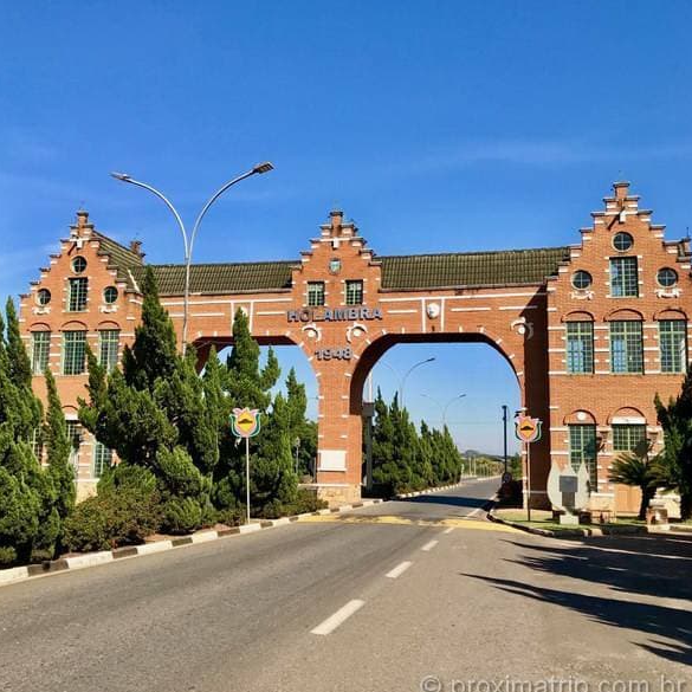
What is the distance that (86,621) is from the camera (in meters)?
7.39

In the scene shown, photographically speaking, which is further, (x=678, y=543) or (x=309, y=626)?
(x=678, y=543)

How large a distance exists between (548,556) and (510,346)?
68.1ft

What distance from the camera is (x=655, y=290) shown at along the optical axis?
1273 inches

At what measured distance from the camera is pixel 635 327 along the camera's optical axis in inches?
1277

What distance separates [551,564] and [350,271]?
25.2m

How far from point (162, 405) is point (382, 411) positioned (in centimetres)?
3237

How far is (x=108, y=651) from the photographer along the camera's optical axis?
6.21 m

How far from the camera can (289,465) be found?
23.1m

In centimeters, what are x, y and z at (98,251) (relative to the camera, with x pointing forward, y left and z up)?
(3911, 1338, 512)

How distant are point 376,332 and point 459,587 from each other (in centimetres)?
2637

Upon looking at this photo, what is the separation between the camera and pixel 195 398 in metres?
17.7

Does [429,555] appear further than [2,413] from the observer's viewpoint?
Yes

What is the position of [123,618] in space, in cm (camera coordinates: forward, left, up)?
(761, 235, -287)

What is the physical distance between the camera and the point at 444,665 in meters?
6.08

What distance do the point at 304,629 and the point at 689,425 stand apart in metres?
16.1

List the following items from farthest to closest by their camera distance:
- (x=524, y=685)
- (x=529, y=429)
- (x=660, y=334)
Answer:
(x=660, y=334)
(x=529, y=429)
(x=524, y=685)

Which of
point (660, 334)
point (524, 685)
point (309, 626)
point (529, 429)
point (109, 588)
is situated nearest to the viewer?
point (524, 685)

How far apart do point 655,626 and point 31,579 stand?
327 inches

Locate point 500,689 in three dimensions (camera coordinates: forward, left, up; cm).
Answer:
(552, -118, -261)

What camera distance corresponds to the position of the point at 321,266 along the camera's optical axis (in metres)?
37.5

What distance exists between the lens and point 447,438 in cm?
7869

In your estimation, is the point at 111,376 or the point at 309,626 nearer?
the point at 309,626
